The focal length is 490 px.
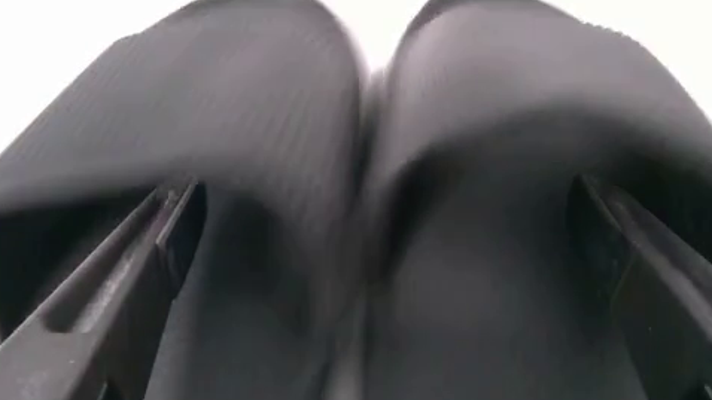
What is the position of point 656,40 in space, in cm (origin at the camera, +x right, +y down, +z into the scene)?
(12.2, -6.5, 20.0)

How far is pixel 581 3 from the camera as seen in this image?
21.3cm

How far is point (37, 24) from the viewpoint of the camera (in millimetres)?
223

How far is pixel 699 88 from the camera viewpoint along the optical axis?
0.186 m

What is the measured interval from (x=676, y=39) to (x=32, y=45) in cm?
27.5

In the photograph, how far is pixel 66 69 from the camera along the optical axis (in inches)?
8.31

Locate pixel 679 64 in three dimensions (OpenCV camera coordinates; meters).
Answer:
(0.128, -0.053, 0.193)

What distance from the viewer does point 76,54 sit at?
21.4cm

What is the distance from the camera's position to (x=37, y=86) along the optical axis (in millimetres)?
208

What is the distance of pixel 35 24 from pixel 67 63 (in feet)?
0.105

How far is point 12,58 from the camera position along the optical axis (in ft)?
0.704

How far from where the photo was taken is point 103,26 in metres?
0.221

